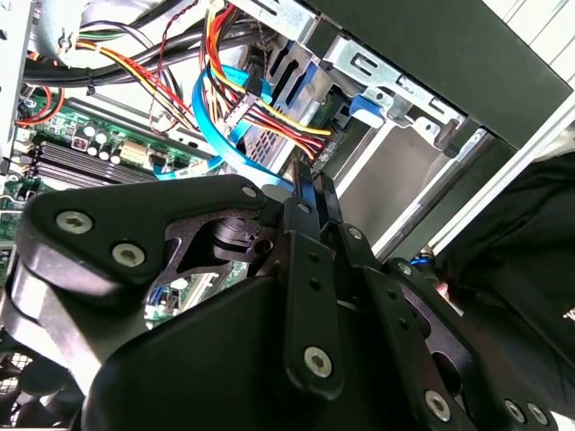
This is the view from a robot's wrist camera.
- In terms of distance from the camera, does the point at [127, 17] exceed the point at [56, 377]? Reply YES or NO.
= NO
- In terms of distance from the camera, does the point at [509, 17] exceed the point at [540, 87]? Reply YES or NO.
= YES
- In terms of distance from the camera, does the point at [401, 27] exceed the point at [44, 77]? Reply YES or NO.
= NO
- How far away does the point at [278, 265] sit from the point where this was shot (centimetres)? A rough figure will do. Number only.
= 9
- Compute the norm of the vector from the point at [401, 27] to the point at [44, 77]. I need it in centimetres. A rough figure will do. Number only.
= 20
